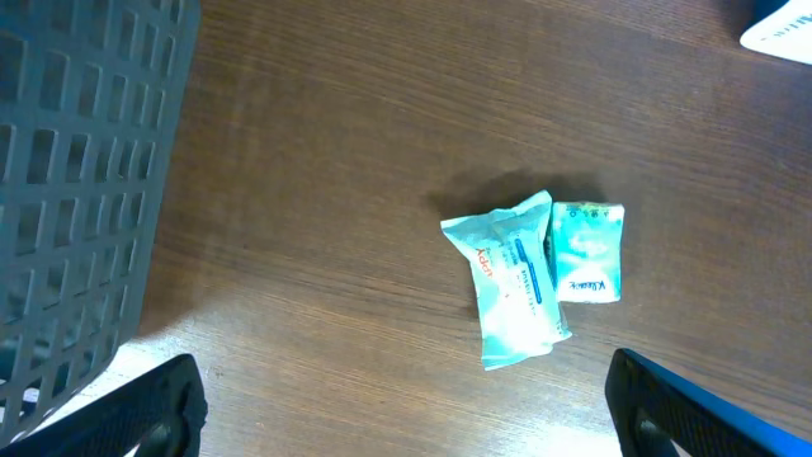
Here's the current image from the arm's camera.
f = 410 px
Prompt: What's the range from the camera to the grey basket near (x=94, y=52)? I need it in millimeters. No need to be exact.
Response: 219

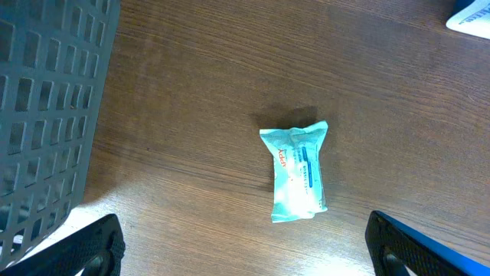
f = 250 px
Prompt: What's the range from the camera to the grey basket near (x=57, y=31)? I need it in millimeters. No need to be exact.
Response: 221

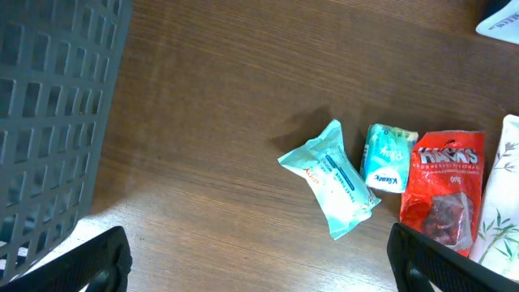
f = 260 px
Prompt: What's the range from the camera to the red snack bag near (x=442, y=195)? I need it in millimeters. No need to be exact.
Response: 304

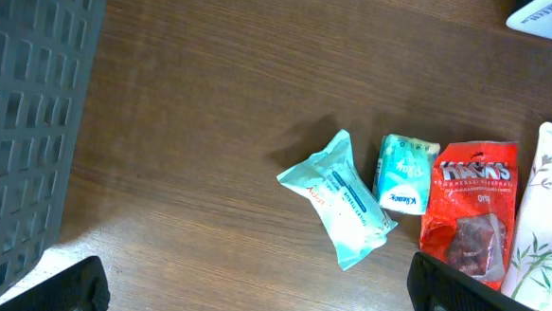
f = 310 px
Prompt: What's the range from the camera to the dark grey slatted basket near (x=26, y=30)? I need it in millimeters. No need to be exact.
Response: 214

